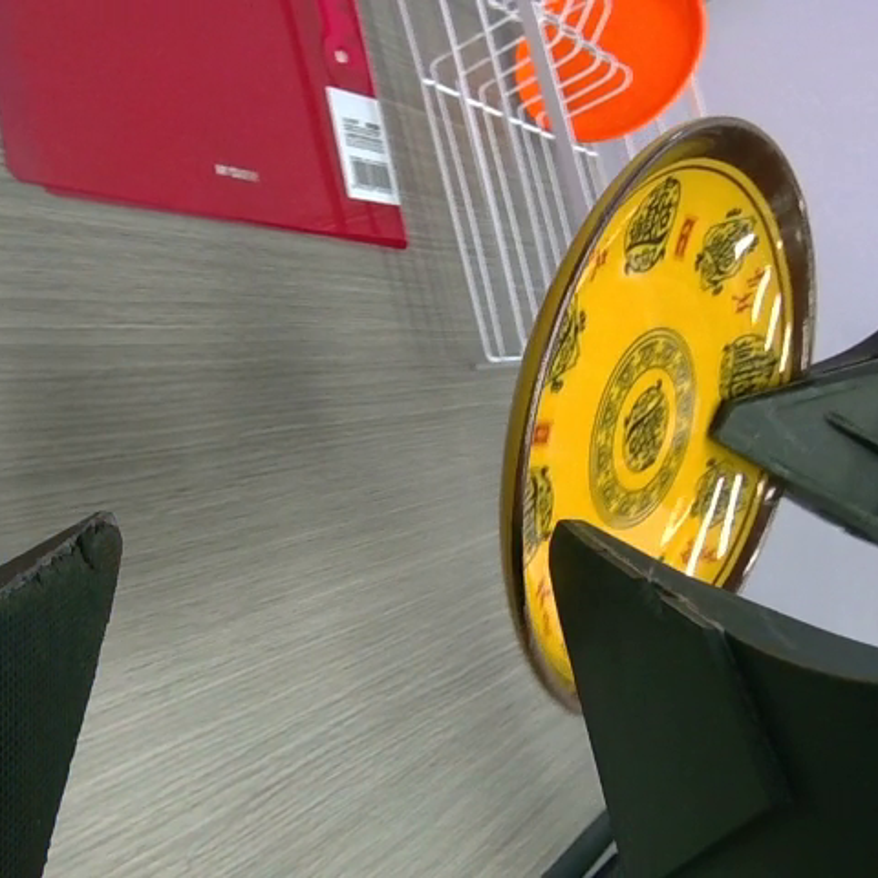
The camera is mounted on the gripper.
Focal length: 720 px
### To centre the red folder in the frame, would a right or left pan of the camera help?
Left

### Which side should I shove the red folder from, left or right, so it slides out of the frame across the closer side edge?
Right

